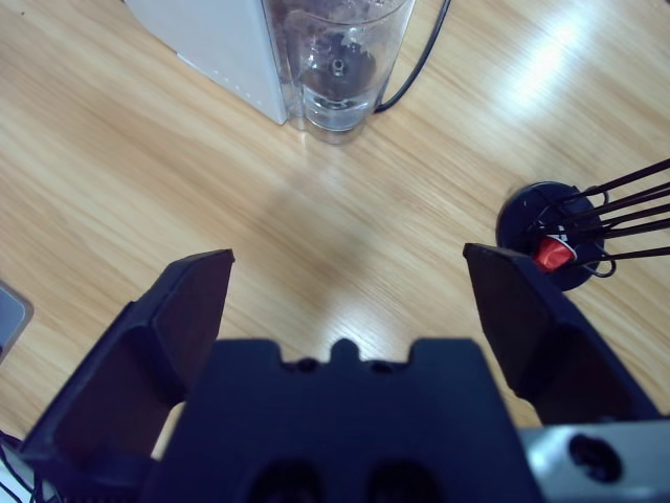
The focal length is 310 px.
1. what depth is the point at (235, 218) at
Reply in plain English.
Relative to the camera, the point at (235, 218) sits at a depth of 296 mm.
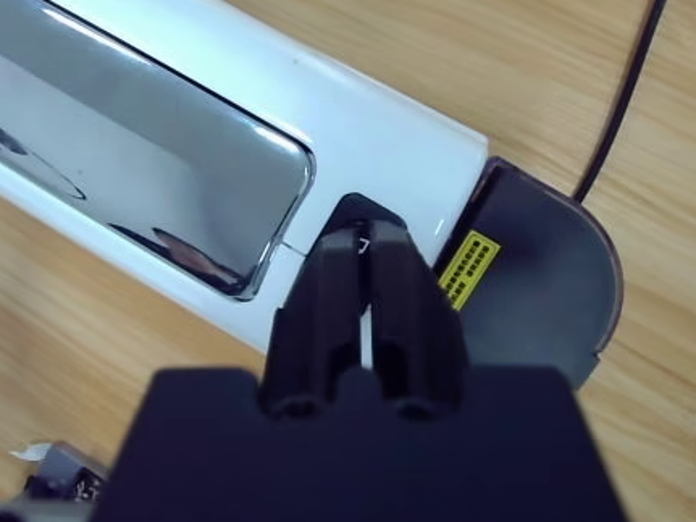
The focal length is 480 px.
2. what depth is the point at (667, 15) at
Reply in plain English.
Relative to the camera, the point at (667, 15) sits at a depth of 293 mm.
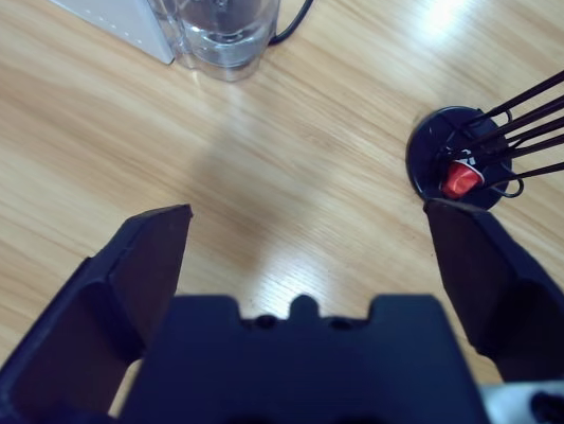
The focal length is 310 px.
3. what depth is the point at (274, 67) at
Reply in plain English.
Relative to the camera, the point at (274, 67) sits at a depth of 303 mm.
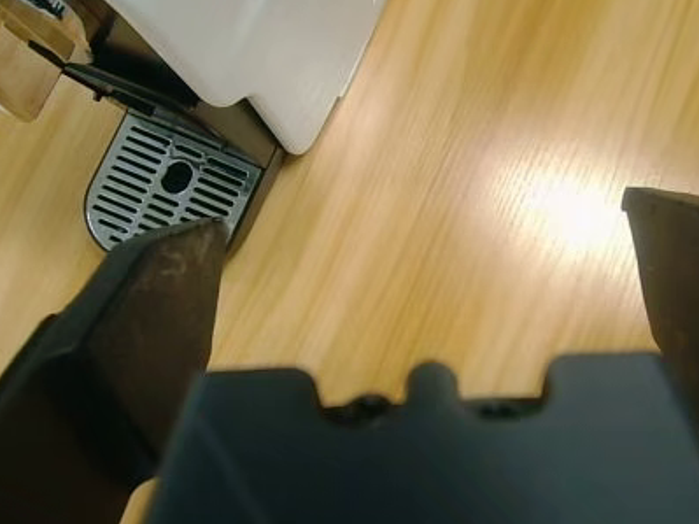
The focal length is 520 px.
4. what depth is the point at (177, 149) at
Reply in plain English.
Relative to the camera, the point at (177, 149) sits at a depth of 304 mm.
